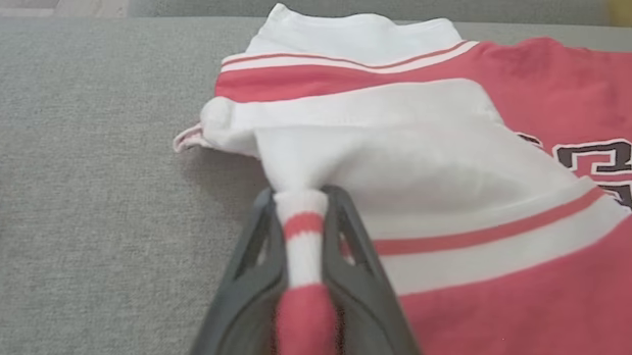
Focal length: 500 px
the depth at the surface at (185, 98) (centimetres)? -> 25.6
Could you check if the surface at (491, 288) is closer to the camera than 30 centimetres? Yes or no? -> Yes
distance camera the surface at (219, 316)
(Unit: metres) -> 0.073
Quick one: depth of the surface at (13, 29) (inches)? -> 12.4
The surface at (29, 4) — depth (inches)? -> 43.2
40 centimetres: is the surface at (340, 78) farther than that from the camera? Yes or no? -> No
